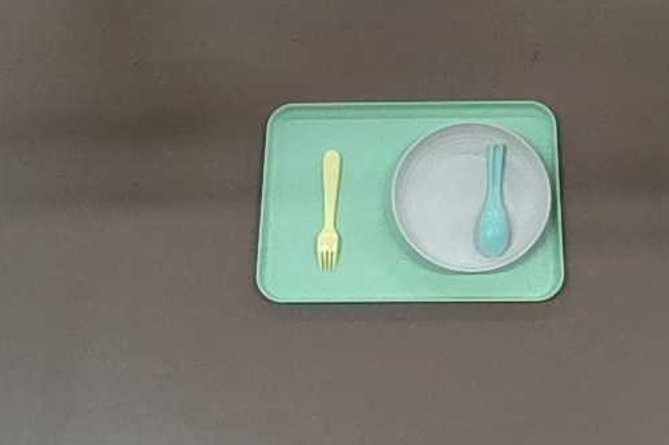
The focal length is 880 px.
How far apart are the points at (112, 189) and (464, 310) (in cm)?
48.7
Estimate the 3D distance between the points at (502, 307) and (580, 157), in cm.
22.7
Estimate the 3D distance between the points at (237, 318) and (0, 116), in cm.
44.0
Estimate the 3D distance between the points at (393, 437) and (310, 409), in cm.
10.4
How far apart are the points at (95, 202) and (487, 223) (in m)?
0.512
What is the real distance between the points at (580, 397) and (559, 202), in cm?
24.1
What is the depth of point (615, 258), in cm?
110.2
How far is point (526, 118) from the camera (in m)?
1.160
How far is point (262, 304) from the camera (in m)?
1.087
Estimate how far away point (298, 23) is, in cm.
123.1
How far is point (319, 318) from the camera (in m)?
1.082
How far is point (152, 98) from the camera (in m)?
1.197
